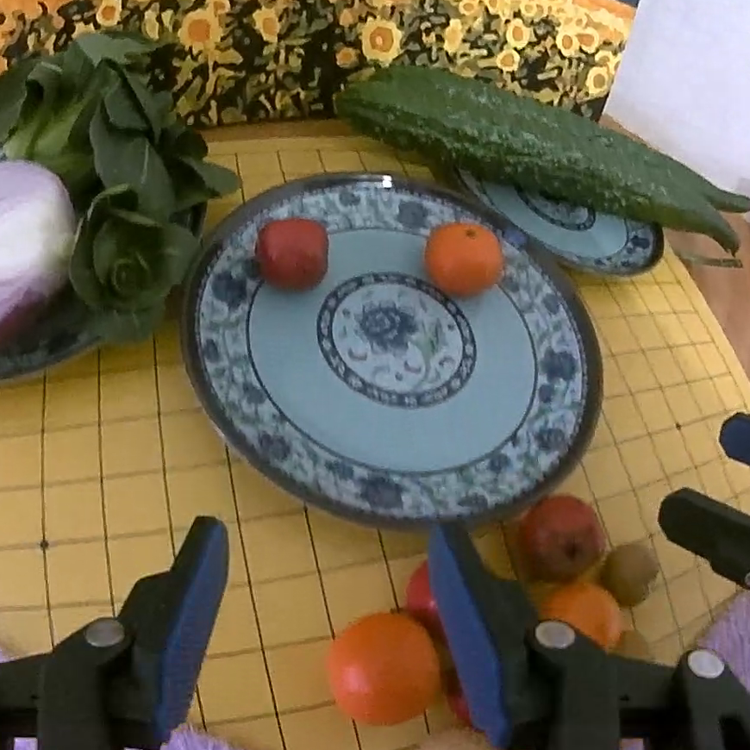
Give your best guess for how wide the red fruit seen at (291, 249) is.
2.8 cm.
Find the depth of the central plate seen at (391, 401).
20.1 cm.
